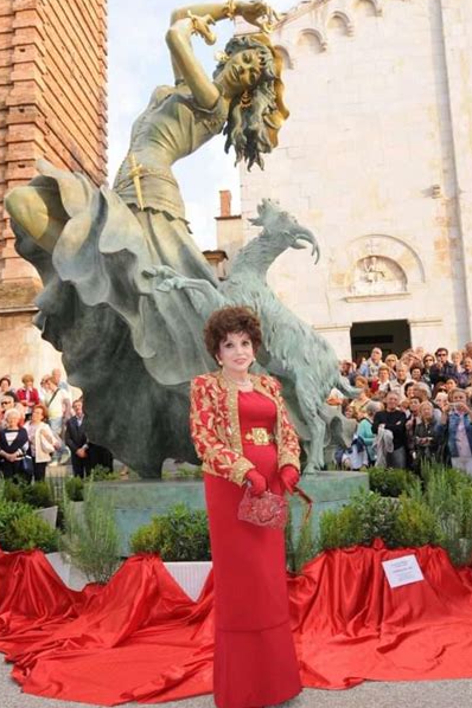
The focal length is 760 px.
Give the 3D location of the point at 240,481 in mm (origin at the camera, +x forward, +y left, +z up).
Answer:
(3430, -19, -576)

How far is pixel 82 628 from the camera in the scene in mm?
4791

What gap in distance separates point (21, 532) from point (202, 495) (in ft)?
4.56

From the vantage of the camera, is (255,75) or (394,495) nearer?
(255,75)

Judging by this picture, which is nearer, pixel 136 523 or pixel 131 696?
pixel 131 696

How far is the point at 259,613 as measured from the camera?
3543 millimetres

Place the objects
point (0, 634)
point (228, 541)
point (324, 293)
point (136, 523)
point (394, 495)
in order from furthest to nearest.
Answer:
1. point (324, 293)
2. point (394, 495)
3. point (136, 523)
4. point (0, 634)
5. point (228, 541)

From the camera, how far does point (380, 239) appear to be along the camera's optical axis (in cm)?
2256

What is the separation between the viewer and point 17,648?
4646 millimetres

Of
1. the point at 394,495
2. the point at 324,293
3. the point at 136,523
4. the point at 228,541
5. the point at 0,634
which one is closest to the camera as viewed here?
the point at 228,541

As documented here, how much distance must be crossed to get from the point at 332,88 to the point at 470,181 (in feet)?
16.5

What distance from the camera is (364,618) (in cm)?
483

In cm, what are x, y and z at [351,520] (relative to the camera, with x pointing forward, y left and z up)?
(521, -79, -114)

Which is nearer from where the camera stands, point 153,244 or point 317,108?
point 153,244

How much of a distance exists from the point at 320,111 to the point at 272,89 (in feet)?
55.2

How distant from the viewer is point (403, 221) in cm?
2261

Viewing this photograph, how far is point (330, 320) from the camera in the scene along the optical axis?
2237cm

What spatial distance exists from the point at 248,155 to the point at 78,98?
23525mm

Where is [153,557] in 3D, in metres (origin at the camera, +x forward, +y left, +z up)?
(5.13, 0.56, -1.38)

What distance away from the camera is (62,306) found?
6066 mm

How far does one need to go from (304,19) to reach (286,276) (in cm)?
810

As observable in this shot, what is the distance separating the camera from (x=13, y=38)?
81.0ft

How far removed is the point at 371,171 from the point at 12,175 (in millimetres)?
11094
